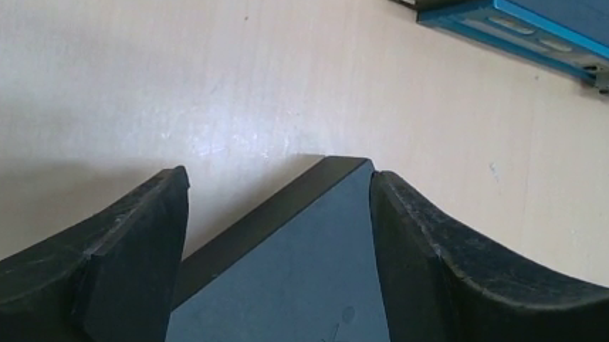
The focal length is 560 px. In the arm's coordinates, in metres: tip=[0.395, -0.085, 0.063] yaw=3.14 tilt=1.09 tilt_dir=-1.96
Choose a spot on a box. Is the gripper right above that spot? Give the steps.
Box: at (284, 339)
Where the gripper would land: (197, 177)
Gap right in the picture ~ 0.020 m
Gap up in the picture ~ -0.053 m
Picture right, in the arm's axes = (cos(yaw), sin(yaw)) = (cos(3.14), sin(3.14)) = (-1.000, 0.002)
Picture up, in the arm's axes = (-sin(yaw), cos(yaw)) = (-0.002, -1.000)
Move = gap right * picture right + gap up * picture up = 0.020 * (-1.000, 0.002) + (-0.053) * (-0.002, -1.000) = (-0.020, 0.053) m
Target = tip + move = (0.395, -0.085) + (-0.020, 0.053) = (0.375, -0.032) m
Distance to move = sqrt((-0.020)**2 + 0.053**2) = 0.057 m
Lined up (within 0.02 m)? 0.057 >= 0.02, so no
